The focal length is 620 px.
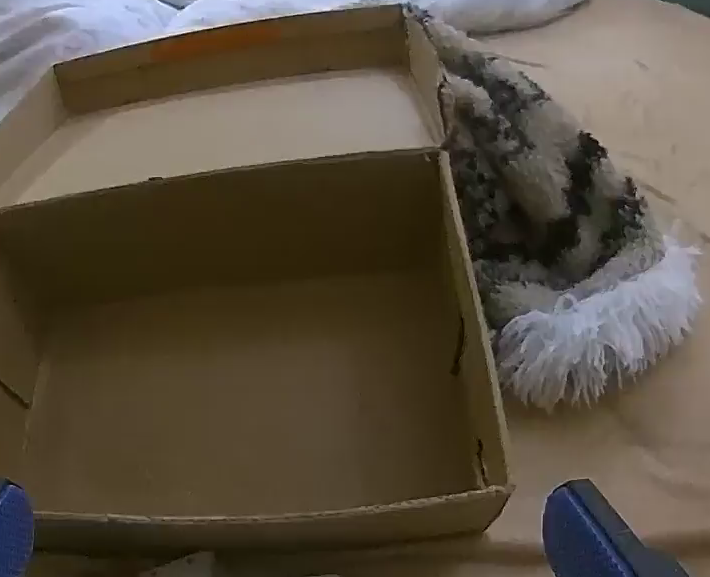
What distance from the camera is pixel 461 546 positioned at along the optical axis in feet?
0.94

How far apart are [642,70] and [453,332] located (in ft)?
2.44

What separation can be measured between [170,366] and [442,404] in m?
0.17

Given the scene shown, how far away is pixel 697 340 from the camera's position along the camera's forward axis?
0.38 metres

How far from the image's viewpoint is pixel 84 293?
0.40 meters

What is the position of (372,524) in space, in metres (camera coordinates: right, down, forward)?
(0.008, 0.097, 0.241)

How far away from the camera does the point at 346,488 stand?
1.051 feet

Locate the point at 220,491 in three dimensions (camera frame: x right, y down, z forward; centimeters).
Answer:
(-7.3, 11.3, 32.4)

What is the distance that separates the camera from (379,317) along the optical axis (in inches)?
15.07

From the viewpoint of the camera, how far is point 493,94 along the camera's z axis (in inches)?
16.51

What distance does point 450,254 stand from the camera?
0.31 metres

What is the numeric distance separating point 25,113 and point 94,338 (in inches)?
7.05

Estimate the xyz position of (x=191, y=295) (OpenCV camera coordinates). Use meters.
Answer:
(-0.109, 0.004, 0.402)

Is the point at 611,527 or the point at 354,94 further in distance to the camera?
the point at 354,94

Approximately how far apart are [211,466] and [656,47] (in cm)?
102.8

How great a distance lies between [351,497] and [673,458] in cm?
18.7

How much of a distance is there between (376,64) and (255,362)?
0.25 metres

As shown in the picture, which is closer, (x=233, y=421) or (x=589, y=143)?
(x=233, y=421)

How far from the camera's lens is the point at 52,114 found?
17.23 inches

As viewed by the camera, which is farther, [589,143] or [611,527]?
[589,143]

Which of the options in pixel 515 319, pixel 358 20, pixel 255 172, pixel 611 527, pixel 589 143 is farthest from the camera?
pixel 358 20

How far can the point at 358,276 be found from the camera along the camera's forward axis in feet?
1.31

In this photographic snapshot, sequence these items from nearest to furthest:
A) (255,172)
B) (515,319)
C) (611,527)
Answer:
(611,527), (255,172), (515,319)
